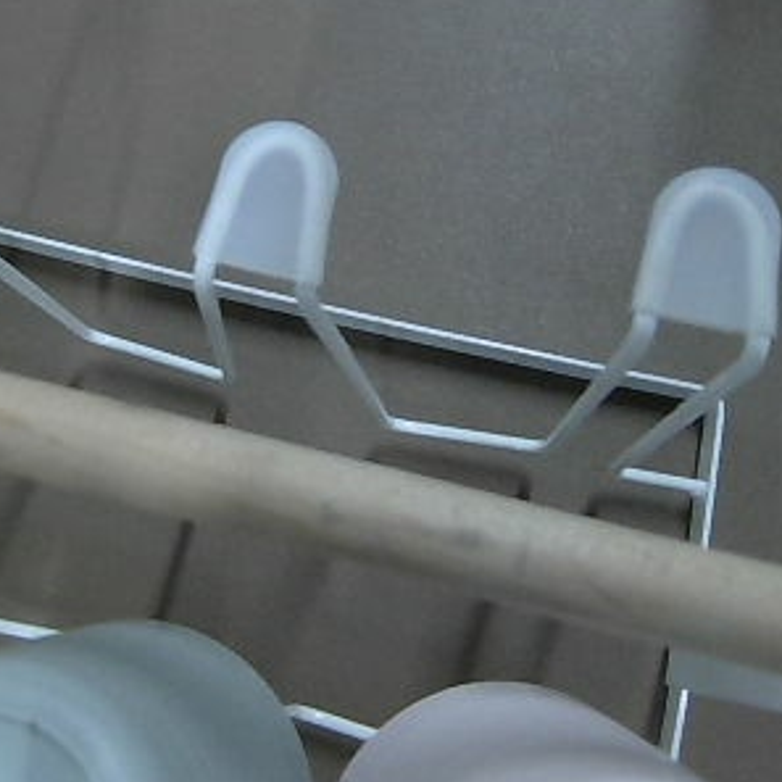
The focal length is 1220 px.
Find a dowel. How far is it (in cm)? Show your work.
Position in the image: (746, 609)
Endpoints: (206, 520), (228, 430)
Apparent size = √((228 - 206)² + (520 - 430)²) = 93 px
Actual size ≈ 1.2 cm
Distance = focal length × actual size / apparent size = 1220 × 1.2 / 93 = 15.7 cm
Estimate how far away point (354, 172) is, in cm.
36.1
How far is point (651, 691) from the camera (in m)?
0.311
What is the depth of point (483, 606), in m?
0.320
